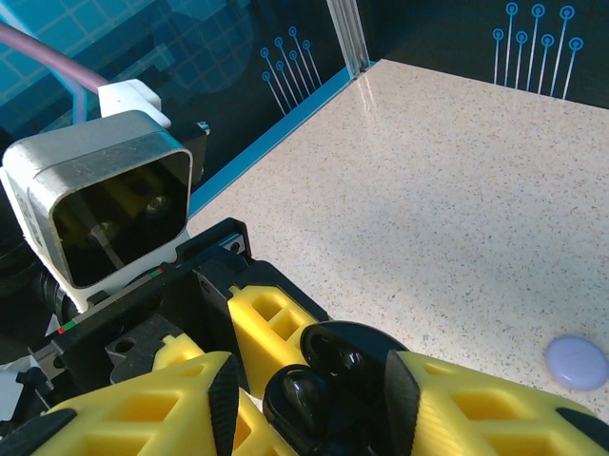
If I'm looking through this camera, how far away is the point at x=520, y=408?
Answer: That's 6.2 centimeters.
what is distance of the speckled counter located at x=458, y=172 to the camera
Answer: 54.1 centimeters, roughly.
What distance is the open black charging case located at x=354, y=350 from the camera at?
Answer: I'd estimate 10.0 centimeters.
